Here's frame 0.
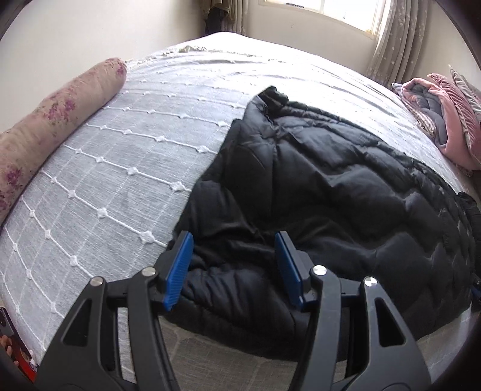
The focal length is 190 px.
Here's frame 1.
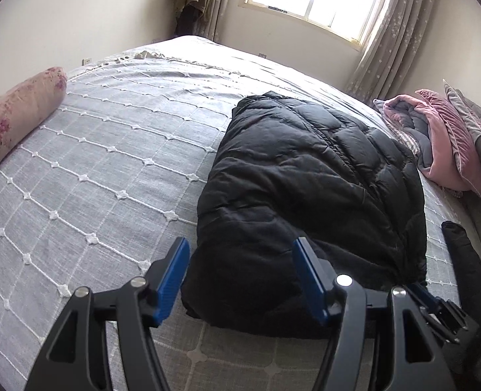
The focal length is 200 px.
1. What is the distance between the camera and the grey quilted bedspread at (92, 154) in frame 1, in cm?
From where the picture was taken, the grey quilted bedspread at (92, 154) in frame 1 is about 24.8 cm away.
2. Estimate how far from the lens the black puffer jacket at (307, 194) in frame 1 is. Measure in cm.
The estimated depth of the black puffer jacket at (307, 194) in frame 1 from the camera is 16.7 cm.
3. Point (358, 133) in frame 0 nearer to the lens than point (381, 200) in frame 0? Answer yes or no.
No.
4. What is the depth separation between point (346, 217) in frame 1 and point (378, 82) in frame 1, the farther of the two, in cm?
The distance from the camera to point (378, 82) in frame 1 exceeds that to point (346, 217) in frame 1 by 150.6 cm.
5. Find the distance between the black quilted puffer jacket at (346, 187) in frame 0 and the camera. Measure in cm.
Looking through the camera, the black quilted puffer jacket at (346, 187) in frame 0 is about 13.8 cm away.
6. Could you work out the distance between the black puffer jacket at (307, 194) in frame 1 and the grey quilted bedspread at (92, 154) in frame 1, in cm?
The distance of the black puffer jacket at (307, 194) in frame 1 from the grey quilted bedspread at (92, 154) in frame 1 is about 30.0 cm.
